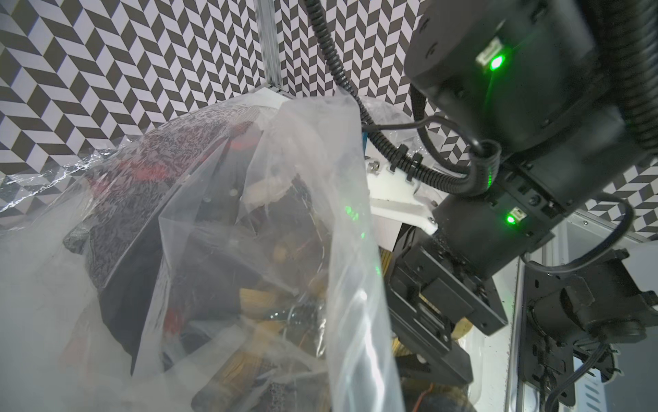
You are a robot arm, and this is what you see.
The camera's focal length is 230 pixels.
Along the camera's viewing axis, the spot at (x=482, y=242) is fourteen centimetres out.
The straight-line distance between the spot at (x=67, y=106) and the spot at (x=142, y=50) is fourteen centimetres.
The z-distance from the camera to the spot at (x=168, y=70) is forty-four centimetres.
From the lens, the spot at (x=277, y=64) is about sixty-one centimetres away.
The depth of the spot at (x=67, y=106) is thirty-five centimetres.
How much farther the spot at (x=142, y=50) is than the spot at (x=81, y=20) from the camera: seven centimetres.
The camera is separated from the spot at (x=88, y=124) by thirty-seven centimetres.
